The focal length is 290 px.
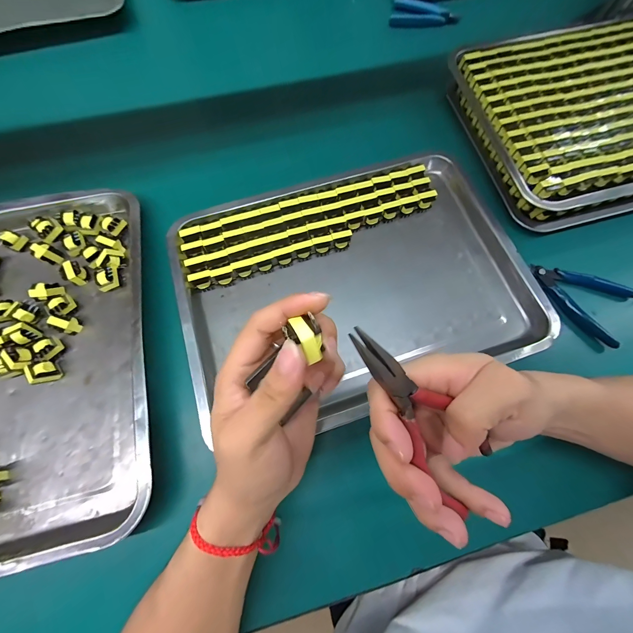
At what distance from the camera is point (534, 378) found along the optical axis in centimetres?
20.0

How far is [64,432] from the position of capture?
0.300 m

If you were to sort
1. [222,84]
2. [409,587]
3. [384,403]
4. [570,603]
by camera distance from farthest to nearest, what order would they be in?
[222,84], [409,587], [570,603], [384,403]

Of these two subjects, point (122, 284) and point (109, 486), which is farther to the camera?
point (122, 284)

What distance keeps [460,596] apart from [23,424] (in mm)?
494

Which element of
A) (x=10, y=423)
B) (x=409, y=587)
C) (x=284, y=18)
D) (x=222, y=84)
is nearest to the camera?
(x=10, y=423)

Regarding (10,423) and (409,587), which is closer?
(10,423)

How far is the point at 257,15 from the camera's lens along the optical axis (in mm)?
564

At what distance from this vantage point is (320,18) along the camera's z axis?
562 millimetres

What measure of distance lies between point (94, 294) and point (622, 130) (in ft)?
2.228

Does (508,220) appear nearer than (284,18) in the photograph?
Yes

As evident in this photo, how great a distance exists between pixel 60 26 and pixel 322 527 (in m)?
0.851

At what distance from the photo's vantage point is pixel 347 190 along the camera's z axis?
0.365 m

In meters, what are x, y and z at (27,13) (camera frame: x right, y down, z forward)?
(-0.460, -0.483, 0.471)

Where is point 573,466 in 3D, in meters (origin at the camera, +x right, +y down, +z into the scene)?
(0.256, 0.149, 0.282)

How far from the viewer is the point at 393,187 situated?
0.364 metres

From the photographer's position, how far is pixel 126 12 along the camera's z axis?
527mm

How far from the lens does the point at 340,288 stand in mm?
358

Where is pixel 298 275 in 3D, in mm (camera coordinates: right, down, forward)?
(-21, -50, 355)

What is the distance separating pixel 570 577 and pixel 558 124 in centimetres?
50.5

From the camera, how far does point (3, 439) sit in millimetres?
303

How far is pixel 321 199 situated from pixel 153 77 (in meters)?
0.555

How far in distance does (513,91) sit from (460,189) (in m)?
0.151
